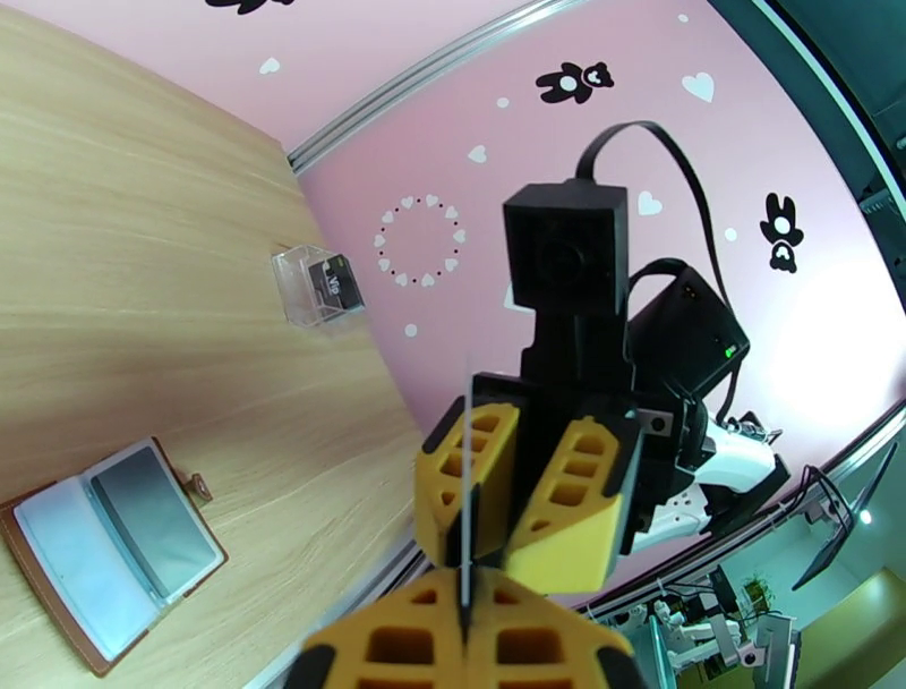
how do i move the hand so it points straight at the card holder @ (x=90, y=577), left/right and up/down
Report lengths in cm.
left 20.5 cm, then down 10.4 cm
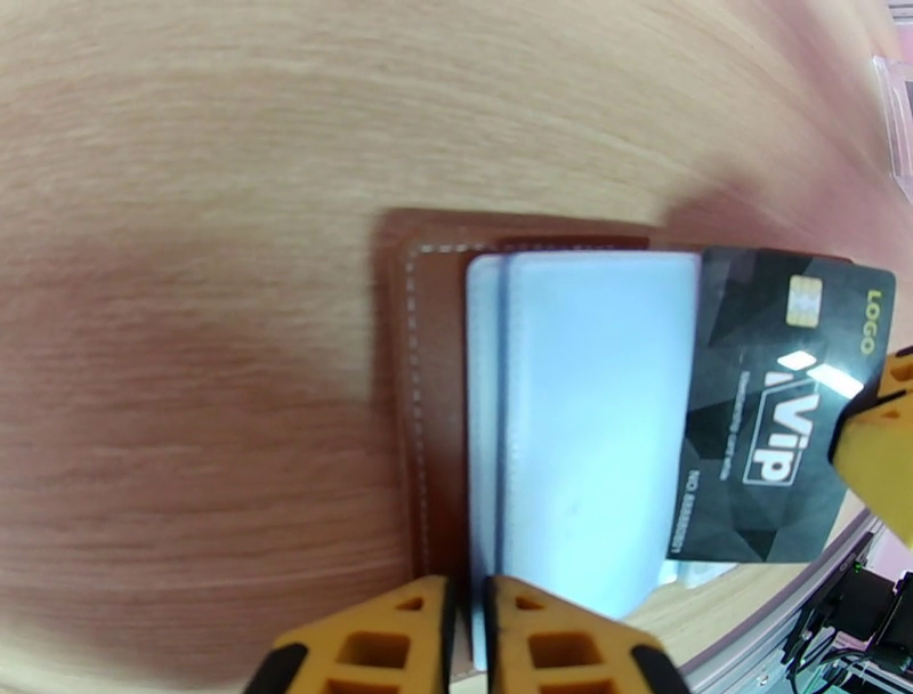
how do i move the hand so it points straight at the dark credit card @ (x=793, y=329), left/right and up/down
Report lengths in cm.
right 7.4 cm, then up 4.8 cm
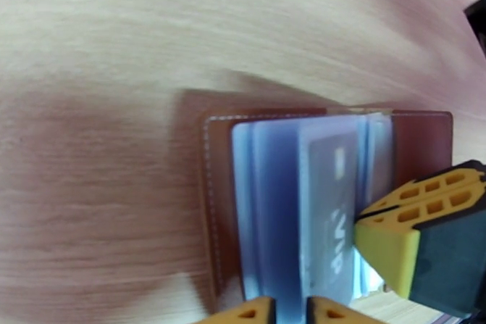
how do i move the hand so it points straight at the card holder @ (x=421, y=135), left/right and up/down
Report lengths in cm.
right 7.7 cm, then up 1.9 cm
